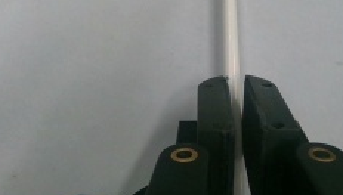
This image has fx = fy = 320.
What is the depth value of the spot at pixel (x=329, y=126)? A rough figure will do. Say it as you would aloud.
twelve centimetres

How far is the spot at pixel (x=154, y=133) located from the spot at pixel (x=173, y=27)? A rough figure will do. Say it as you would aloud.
four centimetres

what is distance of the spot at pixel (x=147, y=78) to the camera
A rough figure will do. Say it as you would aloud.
twelve centimetres

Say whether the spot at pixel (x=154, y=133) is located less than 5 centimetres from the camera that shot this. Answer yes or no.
no

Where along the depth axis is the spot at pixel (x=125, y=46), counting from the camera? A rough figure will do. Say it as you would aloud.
thirteen centimetres

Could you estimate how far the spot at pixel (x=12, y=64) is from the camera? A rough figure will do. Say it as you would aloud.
twelve centimetres

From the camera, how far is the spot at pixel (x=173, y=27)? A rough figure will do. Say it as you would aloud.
thirteen centimetres

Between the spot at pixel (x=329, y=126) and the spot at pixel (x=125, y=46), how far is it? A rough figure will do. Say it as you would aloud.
eight centimetres

